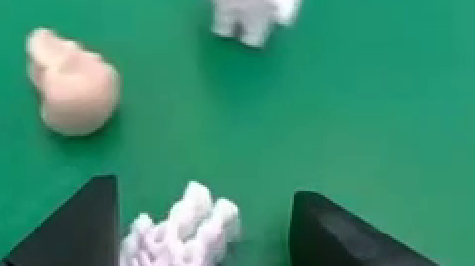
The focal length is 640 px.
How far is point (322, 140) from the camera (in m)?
0.118
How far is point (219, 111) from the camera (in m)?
0.122
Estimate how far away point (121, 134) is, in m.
0.121
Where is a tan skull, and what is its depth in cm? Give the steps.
Position in the image: (73, 87)
Opposite edges: (27, 67), (112, 112)
Span in the image = √((112 - 27)² + (112 - 67)²) = 96 px
Physical span ≈ 1.8 cm
Depth = focal length × physical span / span in the image = 640 × 1.8 / 96 = 12.0 cm
